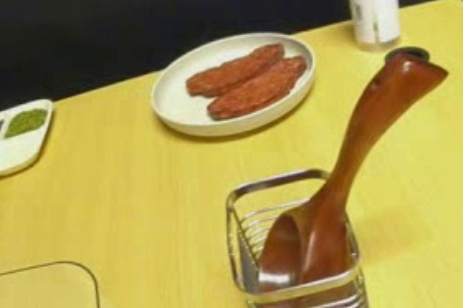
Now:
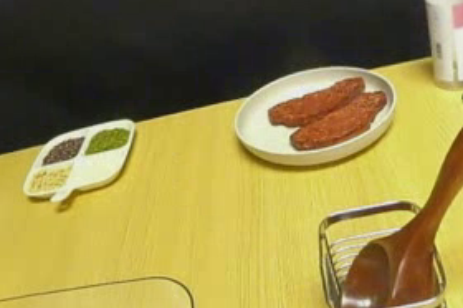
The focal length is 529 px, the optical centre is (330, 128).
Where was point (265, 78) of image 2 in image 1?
[182, 49]
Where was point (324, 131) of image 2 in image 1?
[243, 100]
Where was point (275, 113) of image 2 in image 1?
[193, 84]
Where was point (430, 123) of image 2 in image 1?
[350, 87]
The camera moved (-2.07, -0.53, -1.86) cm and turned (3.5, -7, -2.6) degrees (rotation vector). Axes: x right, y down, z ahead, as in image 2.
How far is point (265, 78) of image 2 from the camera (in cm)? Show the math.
Same point in image 1: (182, 49)
Lens distortion: too large to triangulate
Depth by eye ~ 85.4 cm
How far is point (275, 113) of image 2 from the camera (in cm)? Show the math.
Same point in image 1: (193, 84)
Lens distortion: too large to triangulate
Depth by eye ~ 66.5 cm
